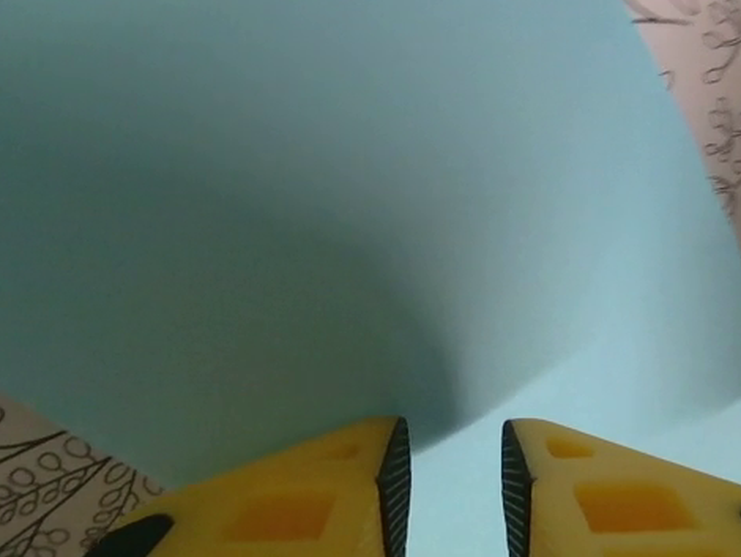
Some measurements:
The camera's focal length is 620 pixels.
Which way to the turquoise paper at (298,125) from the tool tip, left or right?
left
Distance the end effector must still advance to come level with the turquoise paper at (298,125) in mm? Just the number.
11
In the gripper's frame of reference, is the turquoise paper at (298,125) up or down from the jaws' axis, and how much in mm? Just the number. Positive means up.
47
